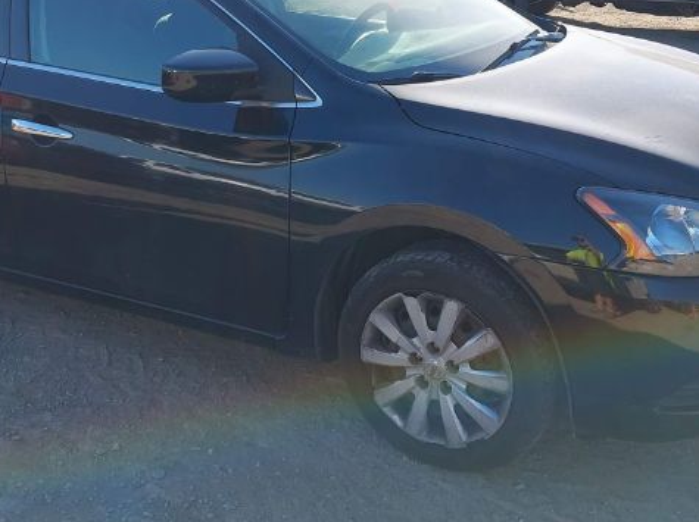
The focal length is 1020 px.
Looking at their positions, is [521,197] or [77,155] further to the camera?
[77,155]

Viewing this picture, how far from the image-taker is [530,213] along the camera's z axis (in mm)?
2982

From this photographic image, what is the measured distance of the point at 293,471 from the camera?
345 cm

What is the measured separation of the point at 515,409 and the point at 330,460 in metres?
0.71

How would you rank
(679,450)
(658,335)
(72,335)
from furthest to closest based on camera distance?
(72,335)
(679,450)
(658,335)

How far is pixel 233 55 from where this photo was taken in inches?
129

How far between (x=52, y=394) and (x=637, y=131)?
2349 millimetres

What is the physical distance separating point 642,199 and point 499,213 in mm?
405

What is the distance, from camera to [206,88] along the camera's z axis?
3255mm

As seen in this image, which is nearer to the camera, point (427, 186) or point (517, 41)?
point (427, 186)

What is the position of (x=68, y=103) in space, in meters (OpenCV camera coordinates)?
(-1.03, -0.58, 3.70)

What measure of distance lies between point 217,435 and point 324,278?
2.41ft

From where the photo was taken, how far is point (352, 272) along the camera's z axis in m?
3.41

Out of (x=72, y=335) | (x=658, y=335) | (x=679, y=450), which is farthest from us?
(x=72, y=335)

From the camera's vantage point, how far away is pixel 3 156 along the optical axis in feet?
12.8

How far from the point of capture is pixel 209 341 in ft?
14.1

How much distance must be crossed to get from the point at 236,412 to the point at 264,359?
400 mm

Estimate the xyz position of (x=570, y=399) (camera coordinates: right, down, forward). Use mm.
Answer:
(653, 408, 3078)

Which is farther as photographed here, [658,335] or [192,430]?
[192,430]

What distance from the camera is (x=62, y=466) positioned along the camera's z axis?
3.50 meters

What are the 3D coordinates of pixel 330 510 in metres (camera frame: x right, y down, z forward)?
(-0.06, 0.78, 3.25)

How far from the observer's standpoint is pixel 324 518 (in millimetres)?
3220

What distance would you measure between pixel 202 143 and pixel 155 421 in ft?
3.44
